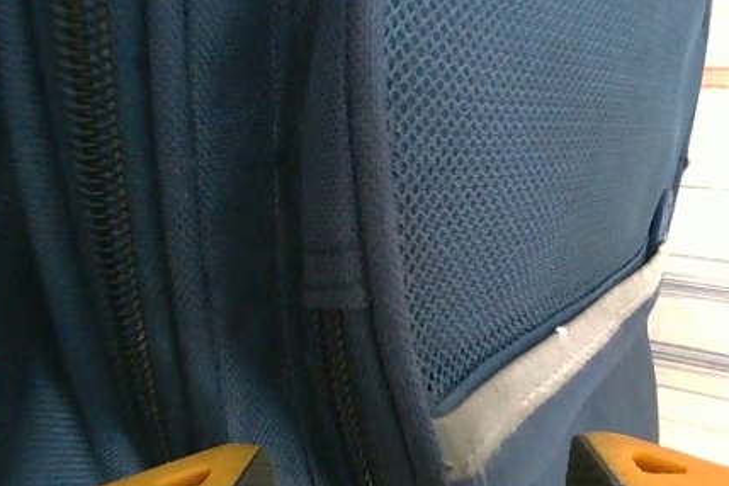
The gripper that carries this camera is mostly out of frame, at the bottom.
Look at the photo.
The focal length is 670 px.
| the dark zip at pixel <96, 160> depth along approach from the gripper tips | 0.6 cm. |
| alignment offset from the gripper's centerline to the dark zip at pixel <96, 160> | Left 3.9 cm, up 4.4 cm. |
